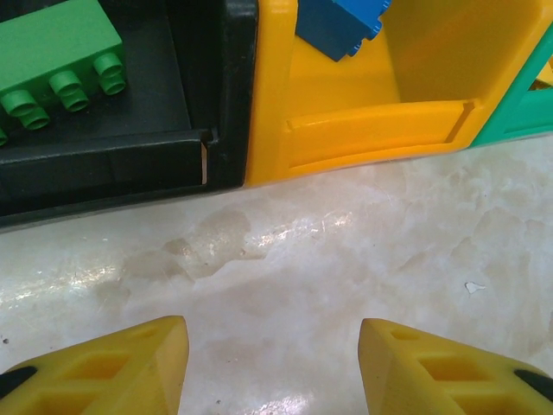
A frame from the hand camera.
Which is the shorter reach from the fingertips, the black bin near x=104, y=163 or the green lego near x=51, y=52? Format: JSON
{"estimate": "black bin"}
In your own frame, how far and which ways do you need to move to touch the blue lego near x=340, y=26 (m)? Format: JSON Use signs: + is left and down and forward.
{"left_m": -0.031, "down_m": -0.080, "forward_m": 0.113}
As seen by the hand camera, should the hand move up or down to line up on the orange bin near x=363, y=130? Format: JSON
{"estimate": "up"}
